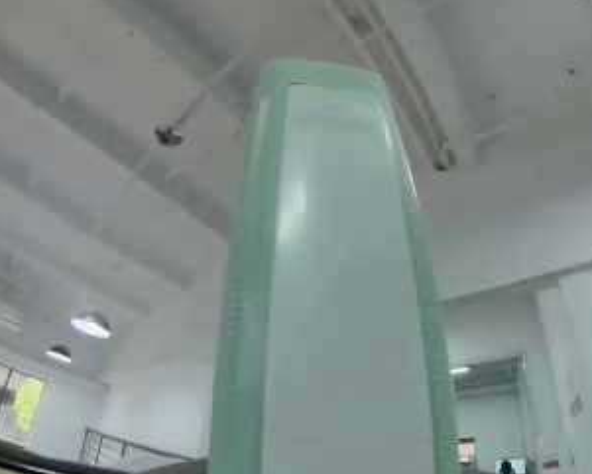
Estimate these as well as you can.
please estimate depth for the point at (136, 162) approximately 3.09 meters
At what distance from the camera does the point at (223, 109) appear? approximately 2.49 meters
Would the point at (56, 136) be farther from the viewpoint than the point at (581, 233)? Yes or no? yes
